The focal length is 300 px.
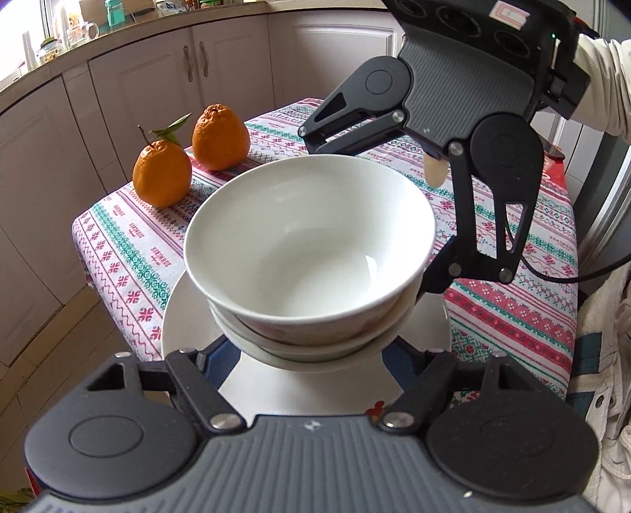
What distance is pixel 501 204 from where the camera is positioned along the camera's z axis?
4.81 inches

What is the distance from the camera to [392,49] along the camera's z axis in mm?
759

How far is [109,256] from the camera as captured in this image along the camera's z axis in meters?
0.28

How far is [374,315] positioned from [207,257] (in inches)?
3.04

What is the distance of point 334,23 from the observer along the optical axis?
31.33 inches

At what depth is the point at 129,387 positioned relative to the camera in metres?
0.07

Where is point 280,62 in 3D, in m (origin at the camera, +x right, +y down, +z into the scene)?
(-0.137, -0.882, 1.052)

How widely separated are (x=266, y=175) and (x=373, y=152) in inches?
12.23

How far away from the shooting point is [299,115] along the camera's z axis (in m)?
0.54

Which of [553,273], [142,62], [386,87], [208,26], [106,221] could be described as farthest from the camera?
[208,26]

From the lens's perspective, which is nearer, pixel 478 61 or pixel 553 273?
pixel 478 61

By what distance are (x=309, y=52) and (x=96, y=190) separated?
3.085 feet

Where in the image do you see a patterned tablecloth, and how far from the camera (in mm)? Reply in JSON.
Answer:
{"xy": [130, 253], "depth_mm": 280}

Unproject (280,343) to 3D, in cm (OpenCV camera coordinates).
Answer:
(-1.2, 2.9, 10.5)

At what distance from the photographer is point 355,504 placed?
0.04 m

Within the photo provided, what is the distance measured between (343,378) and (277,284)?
72 millimetres

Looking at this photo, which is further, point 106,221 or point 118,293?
point 106,221

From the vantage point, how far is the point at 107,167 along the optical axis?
0.75 m

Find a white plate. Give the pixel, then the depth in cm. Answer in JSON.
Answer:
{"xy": [178, 316], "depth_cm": 18.3}
